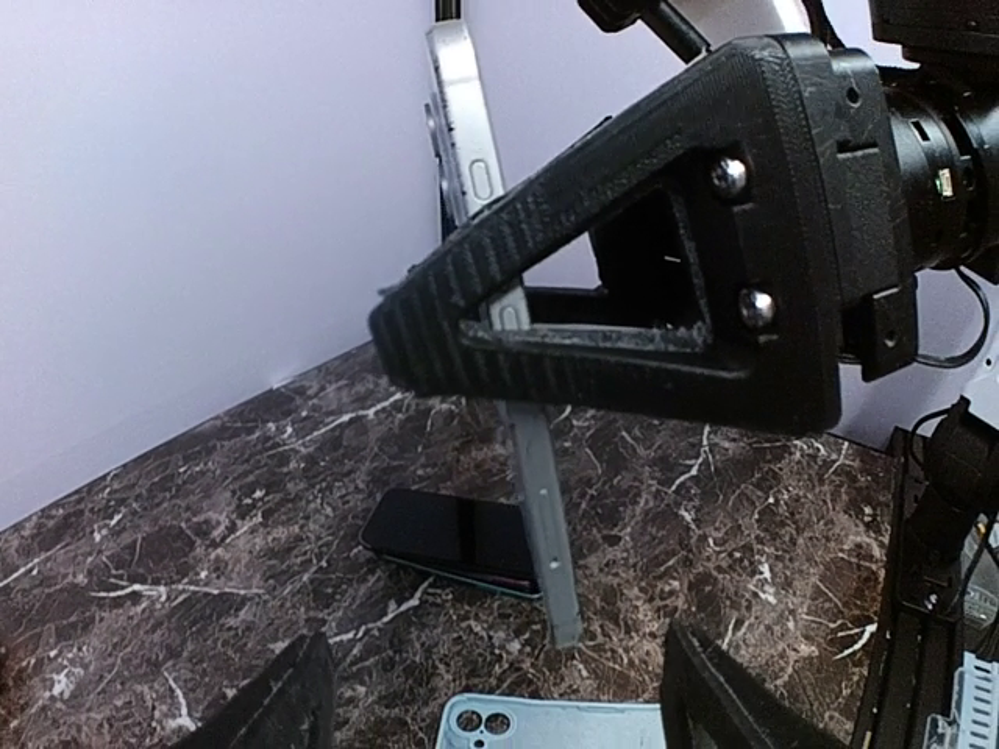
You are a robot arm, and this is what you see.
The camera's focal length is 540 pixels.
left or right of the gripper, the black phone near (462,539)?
left

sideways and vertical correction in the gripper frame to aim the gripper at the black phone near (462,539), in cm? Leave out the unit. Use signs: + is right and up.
[-2.3, -19.0]

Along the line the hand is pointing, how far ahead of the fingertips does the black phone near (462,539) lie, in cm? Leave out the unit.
25.3

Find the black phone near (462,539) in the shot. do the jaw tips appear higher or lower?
lower

